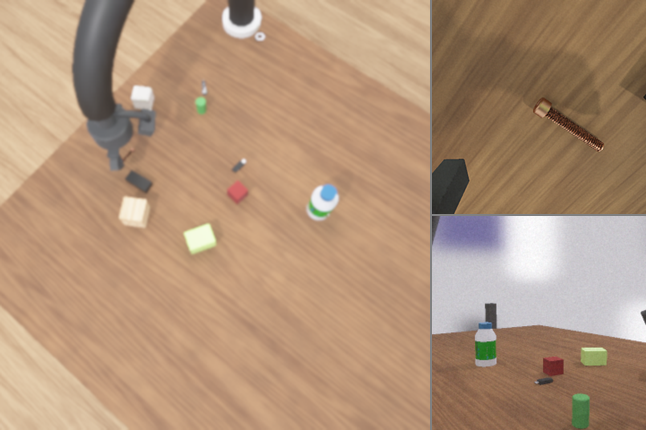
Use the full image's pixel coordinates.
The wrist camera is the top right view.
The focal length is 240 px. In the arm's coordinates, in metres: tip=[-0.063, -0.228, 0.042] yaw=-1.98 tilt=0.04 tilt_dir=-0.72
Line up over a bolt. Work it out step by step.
Bolt: at (566, 123)
Spot straight below the gripper: (559, 128)
Error right in the picture ≈ 0.004 m
Error up in the picture ≈ 0.006 m
Picture right, in the arm's axes = (cos(yaw), sin(yaw)) = (cos(-1.98), sin(-1.98)) = (-0.398, -0.917)
Picture up, in the arm's axes = (-sin(yaw), cos(yaw)) = (0.917, -0.398)
Move = error right * picture right + error up * picture up = 0.004 * (-0.398, -0.917) + 0.006 * (0.917, -0.398) = (0.004, -0.006) m
Target = tip + move = (-0.063, -0.228) + (0.004, -0.006) = (-0.059, -0.234) m
Distance to move = sqrt(0.004^2 + (-0.006)^2) = 0.007 m
Lined up already (within 0.02 m)? 0.007 < 0.02, so yes
